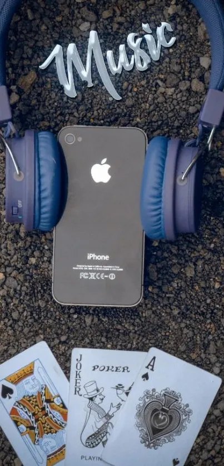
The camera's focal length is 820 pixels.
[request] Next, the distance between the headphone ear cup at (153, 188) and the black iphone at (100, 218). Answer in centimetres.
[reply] about 6.3 centimetres
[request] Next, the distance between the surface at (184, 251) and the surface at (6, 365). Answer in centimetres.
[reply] about 14.4 centimetres
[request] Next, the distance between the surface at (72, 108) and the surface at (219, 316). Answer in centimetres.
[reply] about 17.3 centimetres
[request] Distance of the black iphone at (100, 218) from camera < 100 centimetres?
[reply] yep
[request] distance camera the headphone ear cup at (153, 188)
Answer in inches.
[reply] about 19.3 inches
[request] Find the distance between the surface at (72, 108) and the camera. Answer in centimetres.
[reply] about 55.2 centimetres
